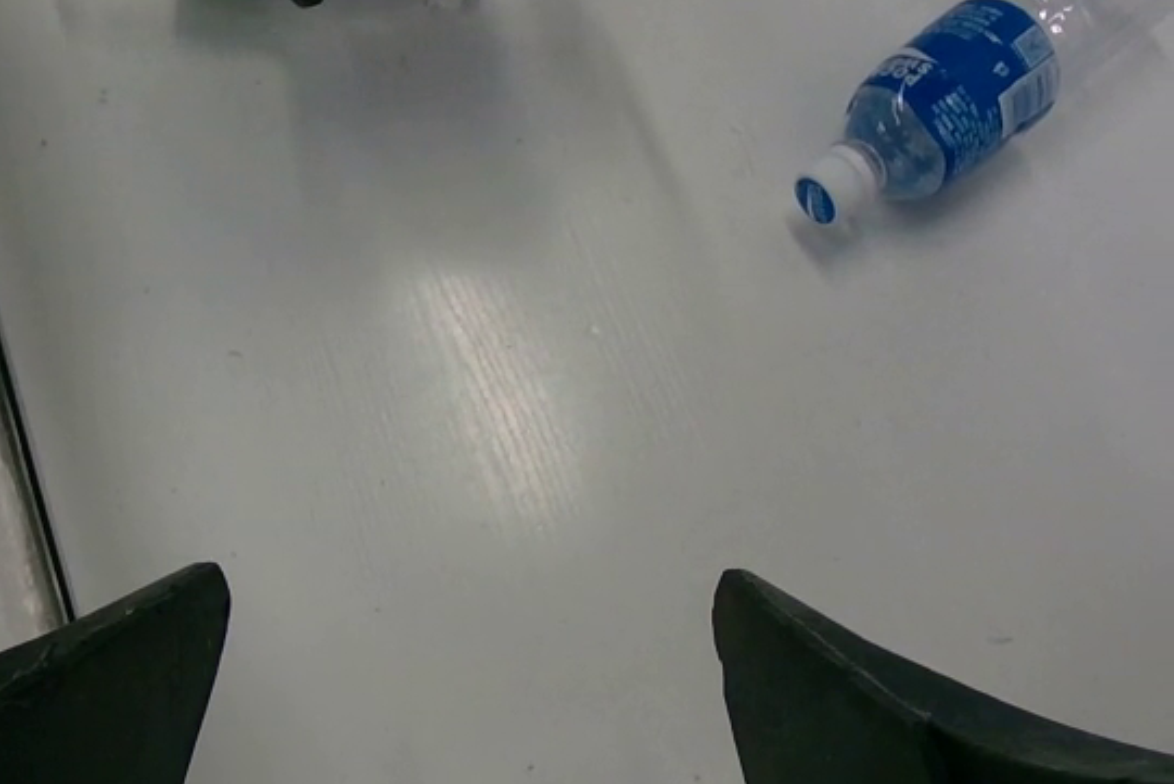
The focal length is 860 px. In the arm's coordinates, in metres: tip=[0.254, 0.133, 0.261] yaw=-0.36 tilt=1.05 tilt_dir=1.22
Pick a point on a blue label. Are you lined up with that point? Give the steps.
Blue label: at (979, 72)
Going straight down, the gripper lands at: (500, 614)
Error right in the picture: about 0.209 m
Error up in the picture: about 0.228 m
Picture right, in the arm's axes = (cos(yaw), sin(yaw)) = (cos(-0.36), sin(-0.36)) = (0.936, -0.352)
Picture up, in the arm's axes = (-sin(yaw), cos(yaw)) = (0.352, 0.936)
Move = error right * picture right + error up * picture up = 0.209 * (0.936, -0.352) + 0.228 * (0.352, 0.936) = (0.276, 0.140) m
Goal = tip + move = (0.254, 0.133) + (0.276, 0.140) = (0.530, 0.273) m
Length of the move = sqrt(0.276^2 + 0.140^2) = 0.309 m
Lined up (within 0.02 m)? 0.309 >= 0.02, so no
